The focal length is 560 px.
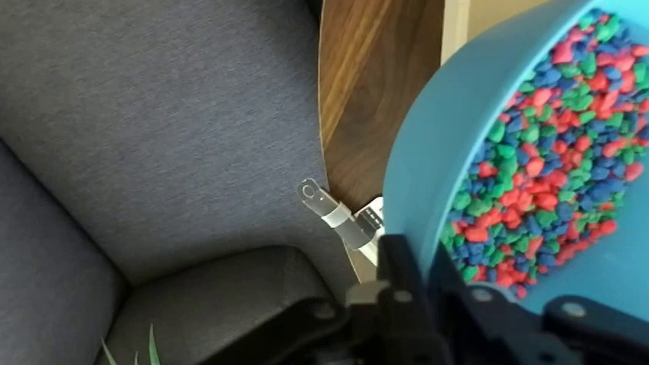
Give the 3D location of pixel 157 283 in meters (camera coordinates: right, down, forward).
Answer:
(-0.479, 0.290, 1.587)

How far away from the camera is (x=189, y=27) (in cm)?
117.5

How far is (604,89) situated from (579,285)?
81 mm

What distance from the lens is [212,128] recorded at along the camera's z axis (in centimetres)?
130.1

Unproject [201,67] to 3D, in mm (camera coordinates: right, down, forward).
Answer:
(-267, -249, 1223)

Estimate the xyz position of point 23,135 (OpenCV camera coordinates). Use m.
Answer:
(-0.740, -0.114, 1.369)

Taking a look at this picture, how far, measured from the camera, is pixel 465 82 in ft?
0.518

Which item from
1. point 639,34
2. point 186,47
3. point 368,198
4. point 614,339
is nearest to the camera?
point 614,339

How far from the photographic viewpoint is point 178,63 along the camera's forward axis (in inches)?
47.99

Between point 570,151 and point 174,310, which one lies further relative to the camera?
point 174,310

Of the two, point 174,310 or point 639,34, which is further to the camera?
point 174,310

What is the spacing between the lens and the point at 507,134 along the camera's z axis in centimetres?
21.6

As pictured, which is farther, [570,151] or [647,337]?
[570,151]

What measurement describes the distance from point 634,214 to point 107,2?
3.799ft

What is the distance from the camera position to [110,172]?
140.1cm

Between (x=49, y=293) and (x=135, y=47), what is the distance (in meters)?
0.647

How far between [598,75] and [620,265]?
0.262ft

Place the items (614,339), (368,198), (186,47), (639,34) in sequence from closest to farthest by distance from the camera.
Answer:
(614,339), (639,34), (368,198), (186,47)

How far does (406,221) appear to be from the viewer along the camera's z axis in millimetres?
166

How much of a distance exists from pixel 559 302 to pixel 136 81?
4.094 feet

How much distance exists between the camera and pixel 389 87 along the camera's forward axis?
0.318 m

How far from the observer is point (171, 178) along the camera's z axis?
139.0 cm

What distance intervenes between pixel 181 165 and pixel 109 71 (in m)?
0.269
